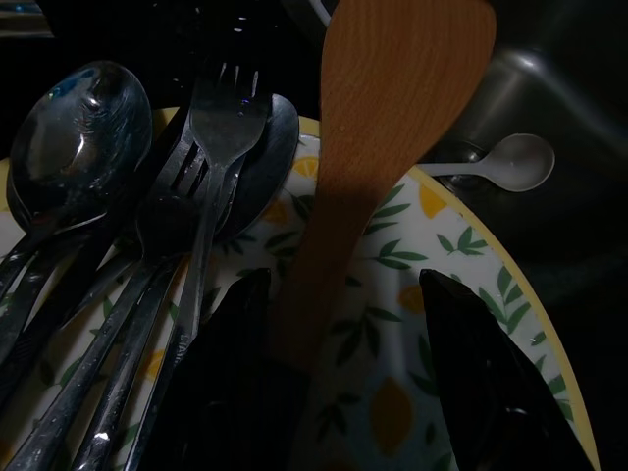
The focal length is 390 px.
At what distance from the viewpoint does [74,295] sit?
11.1 centimetres

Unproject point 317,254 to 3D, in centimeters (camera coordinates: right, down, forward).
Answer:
(0.1, 0.5, 13.0)

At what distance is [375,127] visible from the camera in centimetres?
14.7

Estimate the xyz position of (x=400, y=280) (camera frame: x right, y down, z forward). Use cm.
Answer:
(3.0, 1.4, 13.6)

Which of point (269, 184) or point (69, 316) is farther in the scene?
point (269, 184)

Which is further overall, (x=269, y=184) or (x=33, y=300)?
(x=269, y=184)

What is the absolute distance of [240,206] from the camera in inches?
5.21

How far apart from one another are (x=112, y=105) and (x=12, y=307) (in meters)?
0.072

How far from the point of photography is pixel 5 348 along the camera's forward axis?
0.101m

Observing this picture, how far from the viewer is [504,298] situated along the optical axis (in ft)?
0.444

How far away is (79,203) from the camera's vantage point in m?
0.124

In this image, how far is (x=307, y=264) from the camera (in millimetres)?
128

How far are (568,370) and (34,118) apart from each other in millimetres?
197

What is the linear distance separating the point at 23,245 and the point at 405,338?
12.2cm

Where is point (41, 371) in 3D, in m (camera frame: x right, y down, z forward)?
(-0.077, 0.036, 0.108)

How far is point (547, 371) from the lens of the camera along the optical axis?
4.92 inches

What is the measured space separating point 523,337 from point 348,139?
92 mm

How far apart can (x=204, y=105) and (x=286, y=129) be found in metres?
0.029

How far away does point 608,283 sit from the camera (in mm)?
200
